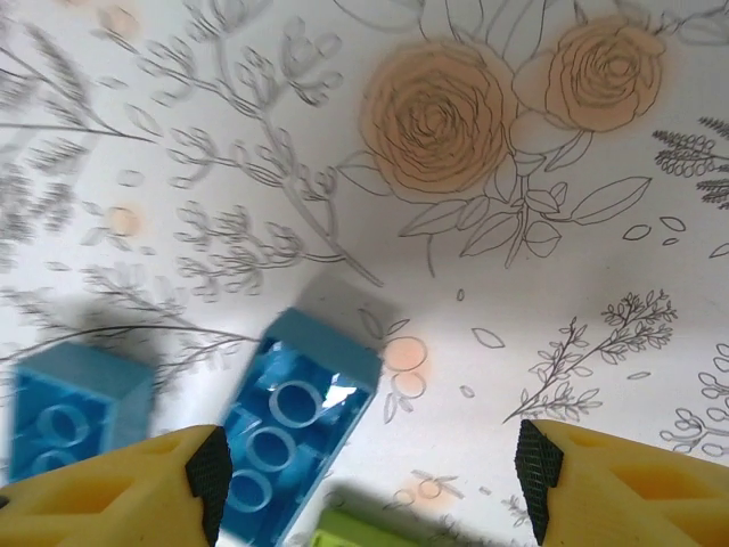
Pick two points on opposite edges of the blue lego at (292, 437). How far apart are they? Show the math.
Physical span ≈ 3.1 cm
Edges: (233, 404), (332, 459)
Span in the image = √((332 − 233)² + (459 − 404)²) = 113 px
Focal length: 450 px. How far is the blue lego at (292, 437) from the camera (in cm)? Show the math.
Distance from the camera = focal length × physical span ÷ span in the image = 450 × 3.1 ÷ 113 = 12.3 cm
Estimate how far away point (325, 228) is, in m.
0.125
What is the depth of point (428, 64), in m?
0.112
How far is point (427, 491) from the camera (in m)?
0.140
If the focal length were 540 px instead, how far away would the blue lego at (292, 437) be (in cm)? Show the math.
Distance from the camera = focal length × physical span ÷ span in the image = 540 × 3.1 ÷ 113 = 14.8 cm
